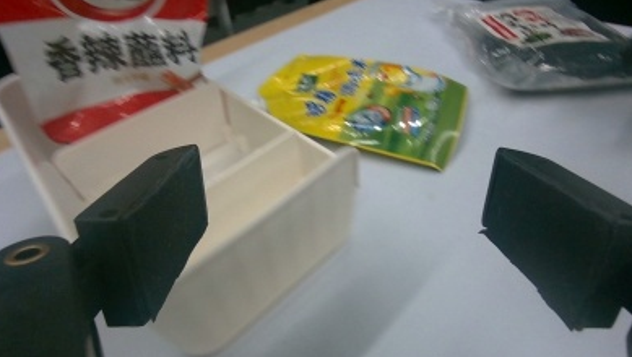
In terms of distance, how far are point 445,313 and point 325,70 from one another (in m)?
0.273

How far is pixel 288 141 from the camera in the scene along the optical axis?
0.239 metres

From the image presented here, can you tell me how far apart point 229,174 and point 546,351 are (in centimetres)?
20.2

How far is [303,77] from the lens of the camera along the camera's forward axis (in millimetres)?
382

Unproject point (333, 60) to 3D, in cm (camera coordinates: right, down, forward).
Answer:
(2.0, -12.9, 38.9)

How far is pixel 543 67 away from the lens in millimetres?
348

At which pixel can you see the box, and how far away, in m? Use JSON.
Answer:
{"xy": [246, 189], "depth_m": 0.229}

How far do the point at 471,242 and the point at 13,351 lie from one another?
24.0cm

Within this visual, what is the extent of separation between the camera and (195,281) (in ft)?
0.465

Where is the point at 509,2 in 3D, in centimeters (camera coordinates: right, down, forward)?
(26.7, -24.3, 48.1)

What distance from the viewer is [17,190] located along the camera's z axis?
304mm

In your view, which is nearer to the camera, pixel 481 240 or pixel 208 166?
pixel 481 240

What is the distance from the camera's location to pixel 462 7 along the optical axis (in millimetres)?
520

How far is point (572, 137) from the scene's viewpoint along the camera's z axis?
309mm

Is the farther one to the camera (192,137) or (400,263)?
(192,137)

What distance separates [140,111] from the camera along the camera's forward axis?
0.280 m

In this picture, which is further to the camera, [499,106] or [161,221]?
[499,106]

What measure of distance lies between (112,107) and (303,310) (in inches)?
8.16
